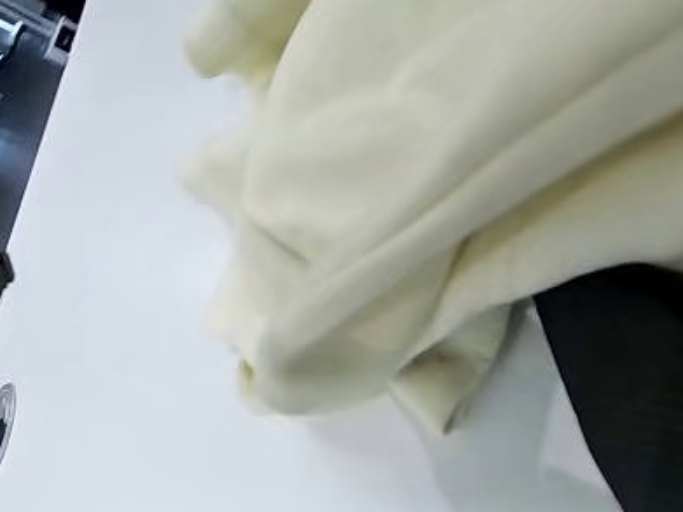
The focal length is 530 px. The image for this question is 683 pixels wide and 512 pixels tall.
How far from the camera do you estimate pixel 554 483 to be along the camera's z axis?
0.341 ft

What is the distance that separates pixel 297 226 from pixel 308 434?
0.075 m

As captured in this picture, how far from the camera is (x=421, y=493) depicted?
0.398ft

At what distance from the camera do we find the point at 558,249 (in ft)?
0.218

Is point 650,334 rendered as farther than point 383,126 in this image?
No

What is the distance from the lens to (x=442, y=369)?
0.112 m

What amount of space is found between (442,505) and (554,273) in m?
0.073

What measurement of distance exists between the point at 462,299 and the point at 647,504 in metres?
0.033

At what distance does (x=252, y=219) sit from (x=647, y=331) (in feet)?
0.240

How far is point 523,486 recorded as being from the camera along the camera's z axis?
0.352 ft

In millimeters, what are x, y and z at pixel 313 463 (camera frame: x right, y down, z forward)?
(-8, 57, 145)

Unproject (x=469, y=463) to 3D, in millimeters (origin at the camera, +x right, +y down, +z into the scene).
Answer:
(27, 45, 116)

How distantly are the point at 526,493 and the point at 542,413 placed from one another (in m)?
0.016

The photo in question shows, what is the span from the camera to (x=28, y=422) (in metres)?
0.300

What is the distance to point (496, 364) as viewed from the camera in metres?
0.117

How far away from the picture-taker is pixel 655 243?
7.0 cm

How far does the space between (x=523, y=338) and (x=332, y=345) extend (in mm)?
53

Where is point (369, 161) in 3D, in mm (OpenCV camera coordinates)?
(5, -16, 89)

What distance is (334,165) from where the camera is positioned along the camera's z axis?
0.308 ft
